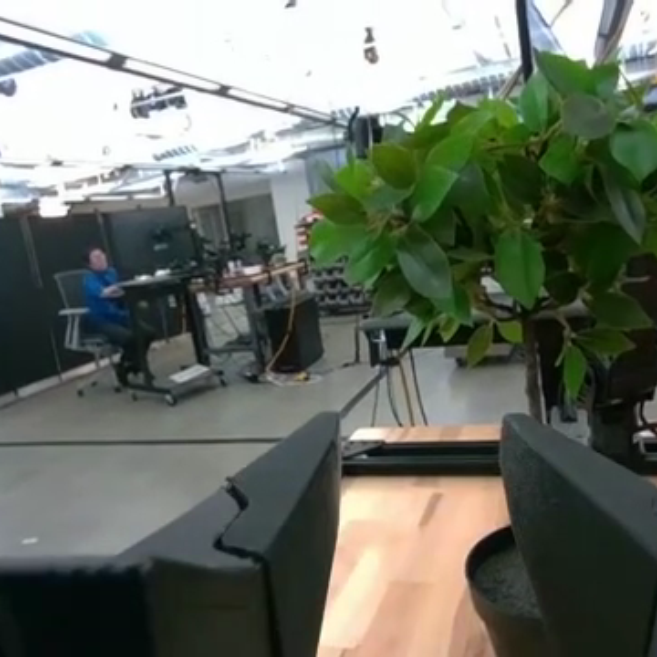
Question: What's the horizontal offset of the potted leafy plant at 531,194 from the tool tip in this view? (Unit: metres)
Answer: Right by 0.075 metres

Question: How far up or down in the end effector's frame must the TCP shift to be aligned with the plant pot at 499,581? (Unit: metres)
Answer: Down by 0.288 metres

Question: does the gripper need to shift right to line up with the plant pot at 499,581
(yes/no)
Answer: Yes

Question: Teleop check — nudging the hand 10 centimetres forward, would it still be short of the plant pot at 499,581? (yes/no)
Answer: Yes

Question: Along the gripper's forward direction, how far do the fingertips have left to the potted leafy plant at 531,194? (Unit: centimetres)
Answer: About 22.0 centimetres

